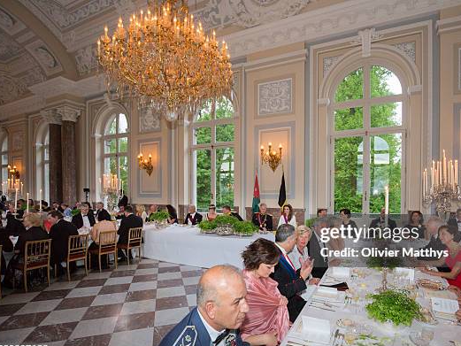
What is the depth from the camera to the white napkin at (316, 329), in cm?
174.6
